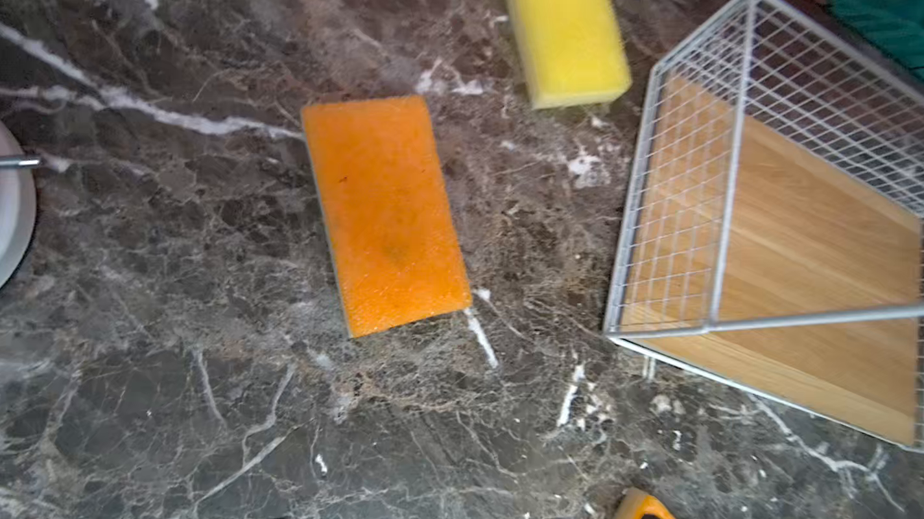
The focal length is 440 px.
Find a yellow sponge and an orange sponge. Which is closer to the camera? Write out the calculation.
Yellow sponge: pixel (570, 42), depth ≈ 28.6 cm
Orange sponge: pixel (401, 275), depth ≈ 23.2 cm
Comparison: 23.2 < 28.6
Closer to the camera: orange sponge
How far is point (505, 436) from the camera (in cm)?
25.9
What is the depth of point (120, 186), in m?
0.21
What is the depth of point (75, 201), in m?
0.21
